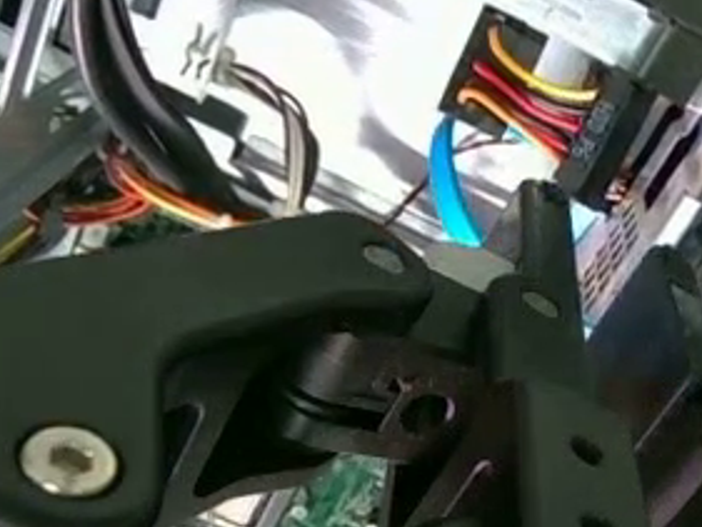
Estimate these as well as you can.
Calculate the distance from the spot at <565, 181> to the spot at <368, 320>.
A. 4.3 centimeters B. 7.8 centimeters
B

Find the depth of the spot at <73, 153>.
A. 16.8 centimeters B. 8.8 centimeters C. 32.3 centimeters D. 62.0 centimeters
C

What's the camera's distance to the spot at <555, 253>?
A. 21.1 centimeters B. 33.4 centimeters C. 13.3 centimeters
C

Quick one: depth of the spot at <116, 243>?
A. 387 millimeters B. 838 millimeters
A

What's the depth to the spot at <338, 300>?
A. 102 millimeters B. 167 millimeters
A

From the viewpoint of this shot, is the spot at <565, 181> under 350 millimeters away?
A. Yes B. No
A

